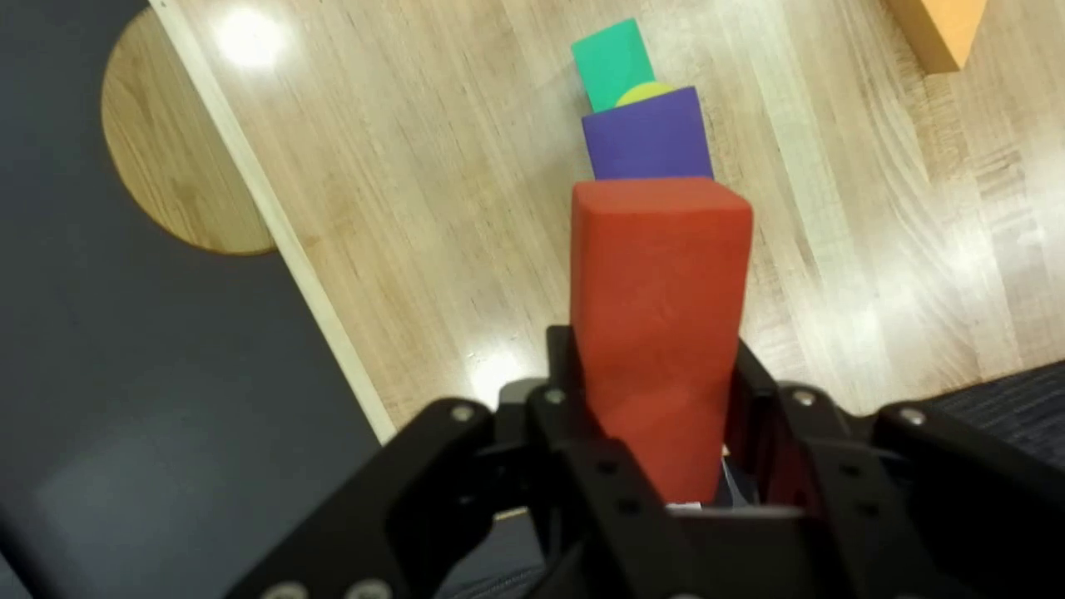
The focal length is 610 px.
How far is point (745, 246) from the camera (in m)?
0.130
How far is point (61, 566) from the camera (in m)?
2.030
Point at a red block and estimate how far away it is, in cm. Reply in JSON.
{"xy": [661, 274], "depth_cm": 13.1}
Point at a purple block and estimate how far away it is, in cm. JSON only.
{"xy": [649, 136], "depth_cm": 19.5}
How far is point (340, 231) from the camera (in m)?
0.462
